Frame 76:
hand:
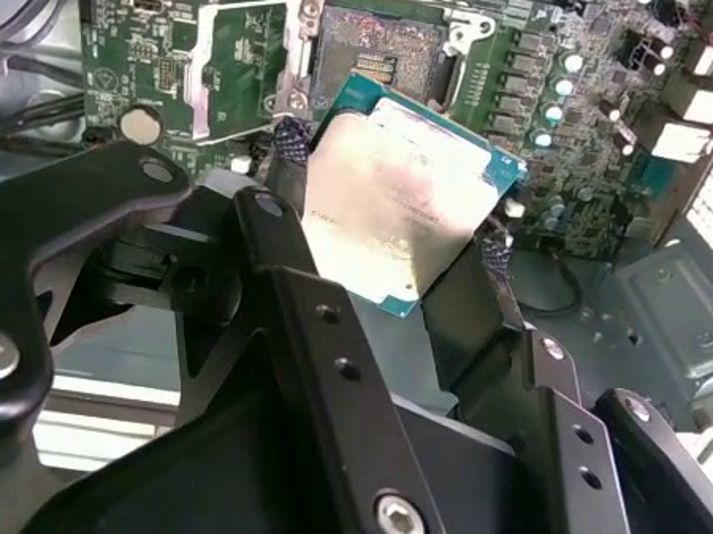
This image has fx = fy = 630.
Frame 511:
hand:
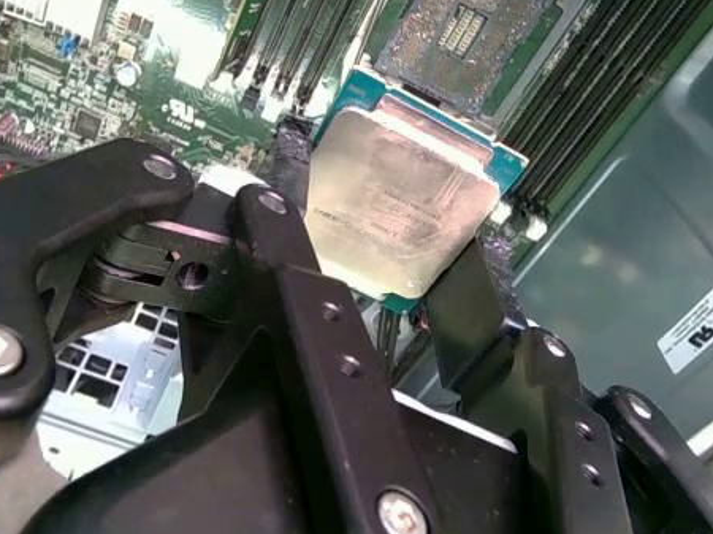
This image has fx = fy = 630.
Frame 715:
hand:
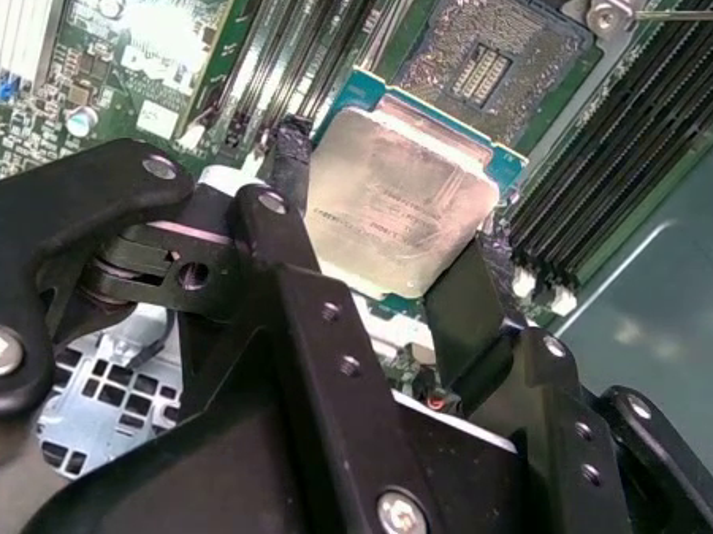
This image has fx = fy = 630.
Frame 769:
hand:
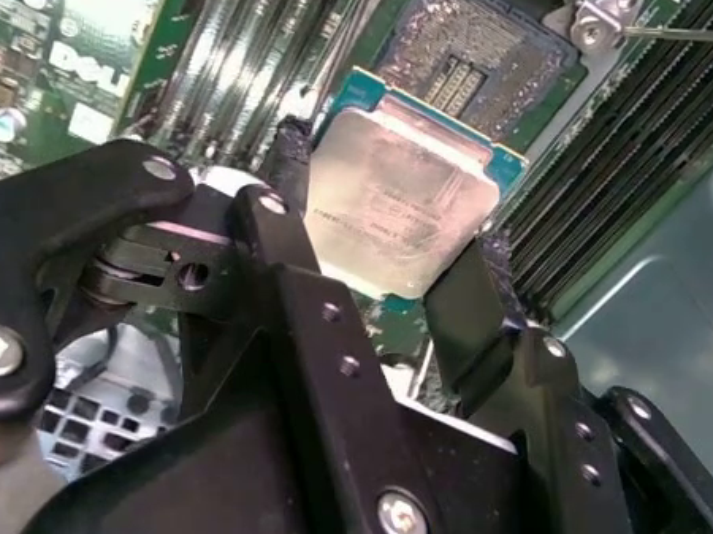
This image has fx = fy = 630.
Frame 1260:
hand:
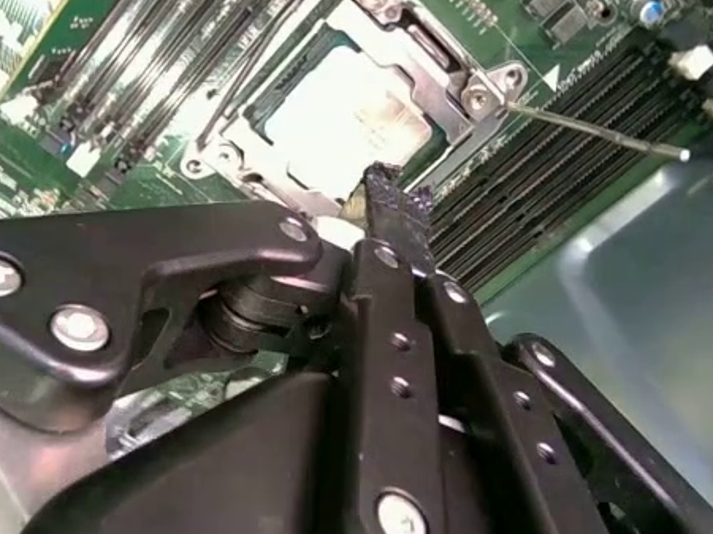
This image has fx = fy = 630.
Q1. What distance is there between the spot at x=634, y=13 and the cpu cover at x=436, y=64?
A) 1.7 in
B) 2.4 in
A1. B)

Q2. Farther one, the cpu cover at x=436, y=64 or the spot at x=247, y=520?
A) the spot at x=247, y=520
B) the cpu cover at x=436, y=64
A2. B)

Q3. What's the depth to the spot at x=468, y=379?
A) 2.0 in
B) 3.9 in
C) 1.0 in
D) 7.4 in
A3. B)

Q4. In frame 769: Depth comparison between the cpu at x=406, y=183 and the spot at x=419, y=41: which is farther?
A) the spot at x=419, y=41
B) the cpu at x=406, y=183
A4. A)

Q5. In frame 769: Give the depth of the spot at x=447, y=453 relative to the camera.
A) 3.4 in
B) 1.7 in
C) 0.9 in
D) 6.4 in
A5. A)

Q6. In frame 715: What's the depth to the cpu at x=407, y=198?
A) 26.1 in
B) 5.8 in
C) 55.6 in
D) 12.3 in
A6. B)

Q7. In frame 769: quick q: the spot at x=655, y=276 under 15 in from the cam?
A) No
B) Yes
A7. B)

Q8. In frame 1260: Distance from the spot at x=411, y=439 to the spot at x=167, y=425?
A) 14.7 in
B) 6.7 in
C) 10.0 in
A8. C)

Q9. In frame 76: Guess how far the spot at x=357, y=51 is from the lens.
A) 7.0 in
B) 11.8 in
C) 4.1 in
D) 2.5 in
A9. B)

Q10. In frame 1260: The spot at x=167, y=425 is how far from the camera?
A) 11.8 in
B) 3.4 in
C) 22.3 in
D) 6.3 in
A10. A)

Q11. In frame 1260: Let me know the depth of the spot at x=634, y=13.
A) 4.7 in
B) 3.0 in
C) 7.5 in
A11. C)

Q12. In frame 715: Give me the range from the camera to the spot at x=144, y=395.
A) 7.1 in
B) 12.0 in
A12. B)

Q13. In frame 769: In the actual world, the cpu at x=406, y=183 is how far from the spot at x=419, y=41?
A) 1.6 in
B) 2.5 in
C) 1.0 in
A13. B)

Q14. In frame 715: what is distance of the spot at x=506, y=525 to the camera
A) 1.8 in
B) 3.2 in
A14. B)

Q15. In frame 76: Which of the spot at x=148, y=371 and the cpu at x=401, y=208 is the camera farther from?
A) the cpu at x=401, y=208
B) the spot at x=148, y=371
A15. B)

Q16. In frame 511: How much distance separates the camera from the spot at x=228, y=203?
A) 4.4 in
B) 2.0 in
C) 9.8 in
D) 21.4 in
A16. A)

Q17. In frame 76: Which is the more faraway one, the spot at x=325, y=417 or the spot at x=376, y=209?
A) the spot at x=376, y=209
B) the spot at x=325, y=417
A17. A)

